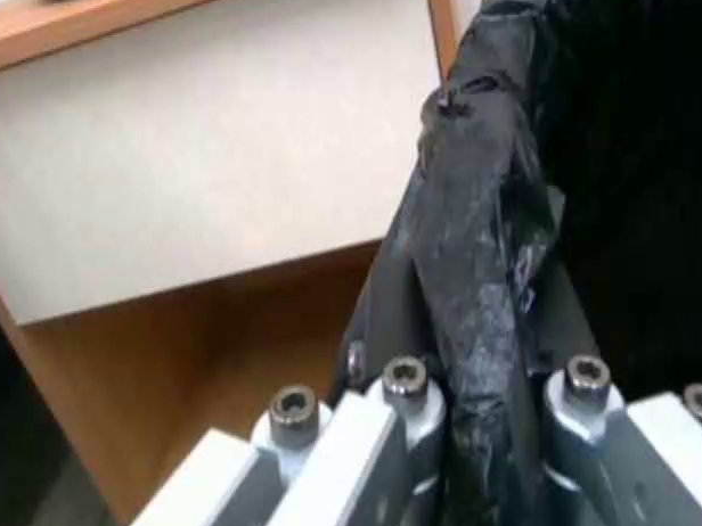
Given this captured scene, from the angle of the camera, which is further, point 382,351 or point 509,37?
point 509,37

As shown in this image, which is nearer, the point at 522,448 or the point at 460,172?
the point at 522,448

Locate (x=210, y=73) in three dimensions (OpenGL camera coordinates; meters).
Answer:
(-0.088, 0.090, -0.356)

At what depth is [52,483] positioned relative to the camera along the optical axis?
776mm

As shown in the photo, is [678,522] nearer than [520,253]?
Yes

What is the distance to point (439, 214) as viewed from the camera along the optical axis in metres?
0.111

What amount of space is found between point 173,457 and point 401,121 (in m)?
0.435

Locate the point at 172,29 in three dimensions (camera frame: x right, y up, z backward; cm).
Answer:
(-10.8, 10.7, -34.5)

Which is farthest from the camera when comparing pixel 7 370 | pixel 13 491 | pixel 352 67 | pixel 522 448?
pixel 13 491

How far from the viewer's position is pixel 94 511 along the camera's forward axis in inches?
28.36

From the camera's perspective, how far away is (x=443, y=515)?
9.6 cm

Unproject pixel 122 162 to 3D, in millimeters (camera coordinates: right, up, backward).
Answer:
(-156, 53, -395)

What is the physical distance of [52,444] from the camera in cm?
82.6

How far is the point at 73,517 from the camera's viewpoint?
0.725 meters

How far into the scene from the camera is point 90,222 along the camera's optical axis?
0.423m

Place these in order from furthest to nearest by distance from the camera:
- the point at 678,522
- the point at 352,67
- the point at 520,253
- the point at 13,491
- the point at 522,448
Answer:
the point at 13,491 > the point at 352,67 > the point at 520,253 > the point at 522,448 > the point at 678,522

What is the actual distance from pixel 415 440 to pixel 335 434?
0.050 ft

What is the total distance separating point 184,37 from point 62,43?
74 mm

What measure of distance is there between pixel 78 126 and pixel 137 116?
0.142 feet

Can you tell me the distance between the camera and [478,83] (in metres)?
0.129

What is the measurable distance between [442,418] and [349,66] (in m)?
0.272

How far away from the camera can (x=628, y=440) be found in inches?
3.07

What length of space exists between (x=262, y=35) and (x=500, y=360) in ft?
0.927
